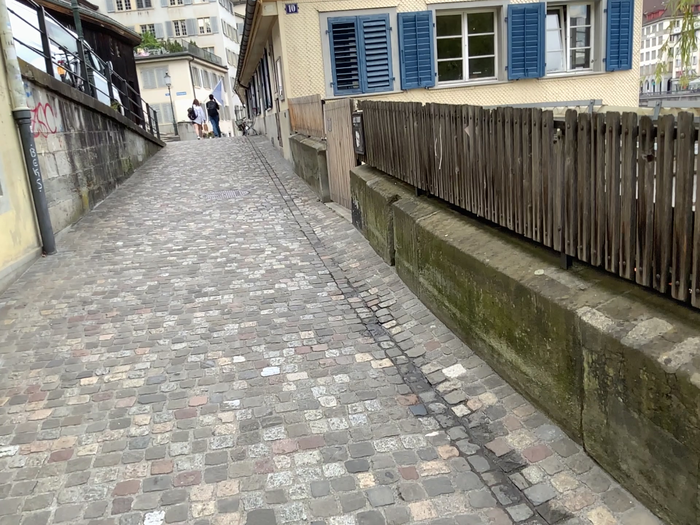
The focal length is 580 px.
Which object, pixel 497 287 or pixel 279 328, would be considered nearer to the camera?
pixel 497 287

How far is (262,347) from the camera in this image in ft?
11.2

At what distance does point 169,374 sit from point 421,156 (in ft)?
6.93

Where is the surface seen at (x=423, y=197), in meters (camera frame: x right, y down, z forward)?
(0.57, -0.47, 4.14)

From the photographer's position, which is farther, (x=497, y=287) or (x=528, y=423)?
(x=497, y=287)

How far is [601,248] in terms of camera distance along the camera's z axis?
2154 millimetres

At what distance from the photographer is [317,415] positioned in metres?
2.68

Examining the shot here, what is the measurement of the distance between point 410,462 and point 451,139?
6.16 feet

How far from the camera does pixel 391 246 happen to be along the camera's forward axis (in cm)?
452

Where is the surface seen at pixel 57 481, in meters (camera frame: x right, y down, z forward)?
(-1.13, 0.86, 2.28)

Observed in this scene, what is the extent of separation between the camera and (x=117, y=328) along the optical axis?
3.81 m

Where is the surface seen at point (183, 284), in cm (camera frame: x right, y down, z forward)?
(-128, 17, 461)

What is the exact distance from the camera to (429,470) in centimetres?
226

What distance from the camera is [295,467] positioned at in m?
2.31

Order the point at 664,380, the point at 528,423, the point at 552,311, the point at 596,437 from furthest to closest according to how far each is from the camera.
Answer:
the point at 528,423
the point at 552,311
the point at 596,437
the point at 664,380

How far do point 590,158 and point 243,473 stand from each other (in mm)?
1791

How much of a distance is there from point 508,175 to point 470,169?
446mm

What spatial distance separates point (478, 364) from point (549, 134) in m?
1.23

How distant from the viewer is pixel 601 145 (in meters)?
2.07

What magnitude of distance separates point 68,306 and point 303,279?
5.70ft

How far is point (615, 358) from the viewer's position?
193 centimetres

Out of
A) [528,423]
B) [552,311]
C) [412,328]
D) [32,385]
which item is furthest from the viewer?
[412,328]
